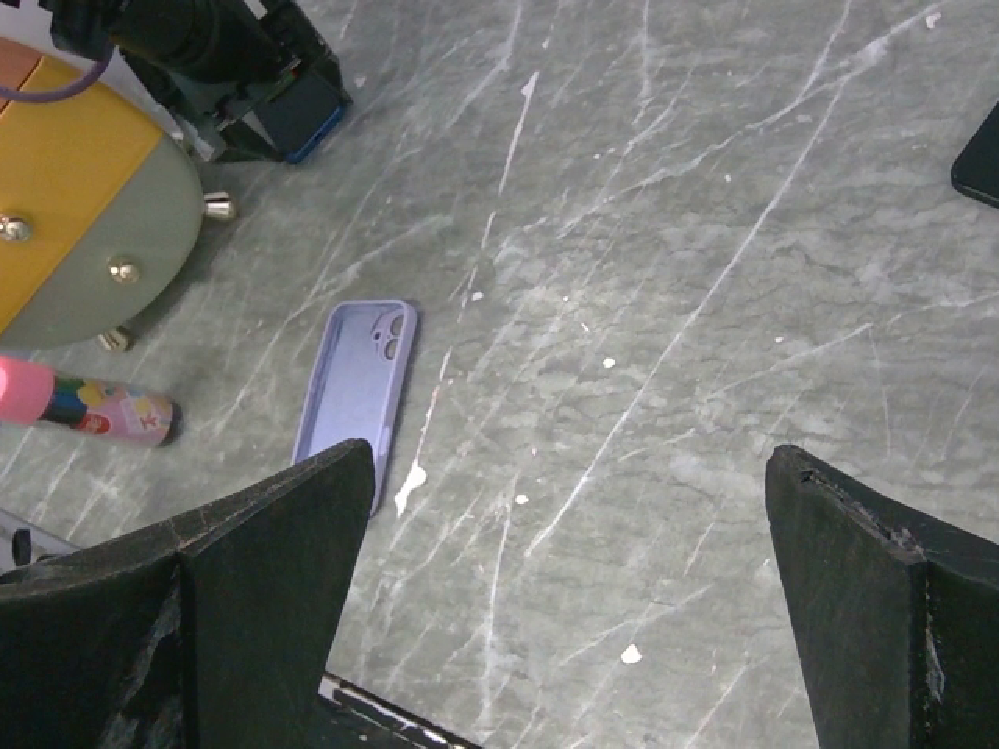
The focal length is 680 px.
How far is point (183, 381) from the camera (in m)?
0.556
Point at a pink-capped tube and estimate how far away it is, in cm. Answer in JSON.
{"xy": [14, 390], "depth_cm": 44.0}
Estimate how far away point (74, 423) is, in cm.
47.9
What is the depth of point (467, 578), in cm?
39.8
